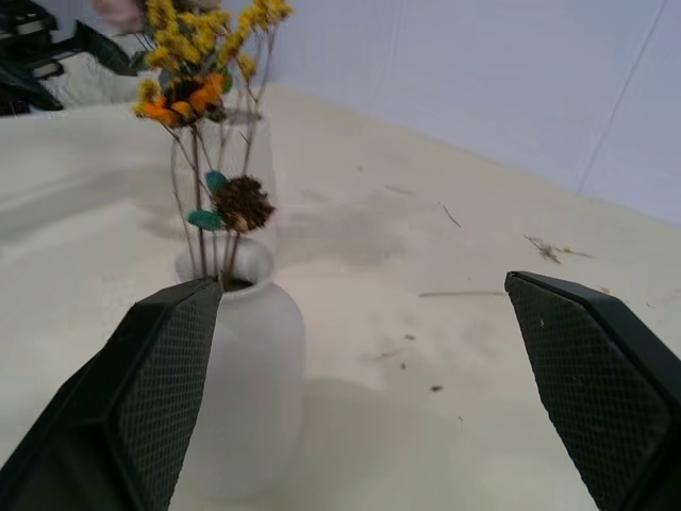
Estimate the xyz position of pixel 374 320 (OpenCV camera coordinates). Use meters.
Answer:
(0.032, 0.054, 0.348)

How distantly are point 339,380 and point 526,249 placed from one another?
11.28 inches

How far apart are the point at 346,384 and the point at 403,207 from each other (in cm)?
29.0

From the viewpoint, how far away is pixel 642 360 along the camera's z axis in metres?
0.062

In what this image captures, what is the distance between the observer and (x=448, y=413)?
0.275 meters

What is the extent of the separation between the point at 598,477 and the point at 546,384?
0.75 inches

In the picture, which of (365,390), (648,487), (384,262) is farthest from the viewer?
(384,262)

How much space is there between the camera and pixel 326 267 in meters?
0.401

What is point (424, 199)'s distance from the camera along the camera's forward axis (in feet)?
1.800

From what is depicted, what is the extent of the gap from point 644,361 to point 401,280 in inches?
13.27

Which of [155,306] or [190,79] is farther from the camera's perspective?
[190,79]

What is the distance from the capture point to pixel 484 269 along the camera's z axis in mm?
424

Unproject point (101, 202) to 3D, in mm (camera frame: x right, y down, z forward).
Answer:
(-259, -58, 464)

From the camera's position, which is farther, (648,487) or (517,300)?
(517,300)

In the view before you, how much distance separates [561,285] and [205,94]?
0.157 meters

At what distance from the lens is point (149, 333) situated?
6.8cm

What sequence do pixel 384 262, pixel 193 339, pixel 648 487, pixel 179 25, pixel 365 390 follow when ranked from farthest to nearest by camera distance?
1. pixel 384 262
2. pixel 365 390
3. pixel 179 25
4. pixel 193 339
5. pixel 648 487

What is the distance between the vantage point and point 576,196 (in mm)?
615

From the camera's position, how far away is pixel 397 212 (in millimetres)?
513

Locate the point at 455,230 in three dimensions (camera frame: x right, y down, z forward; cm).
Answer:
(14.0, -2.9, 48.7)

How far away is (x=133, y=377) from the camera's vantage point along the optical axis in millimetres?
61

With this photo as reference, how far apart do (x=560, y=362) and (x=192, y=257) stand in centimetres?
15.9

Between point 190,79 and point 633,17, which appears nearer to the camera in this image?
point 190,79
